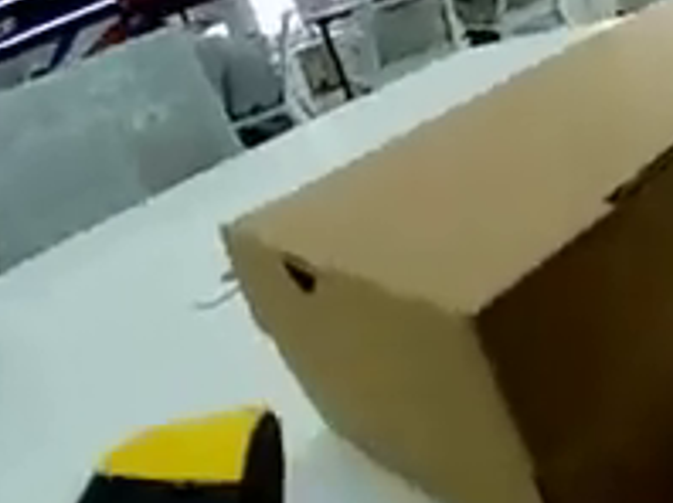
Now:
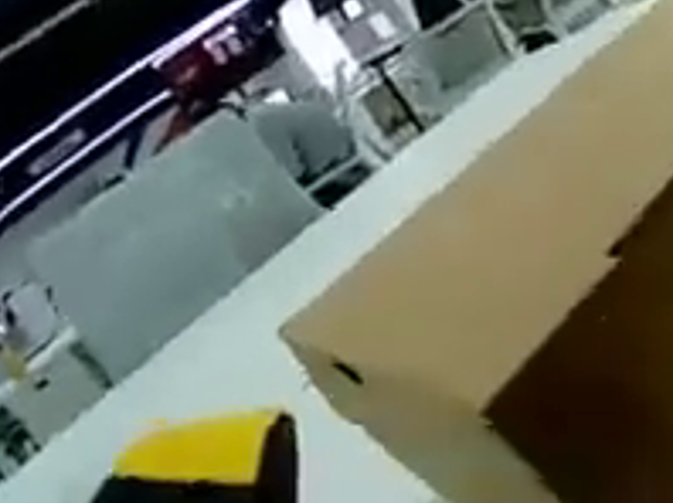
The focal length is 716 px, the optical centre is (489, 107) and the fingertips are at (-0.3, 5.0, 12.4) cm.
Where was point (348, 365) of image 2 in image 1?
[303, 267]
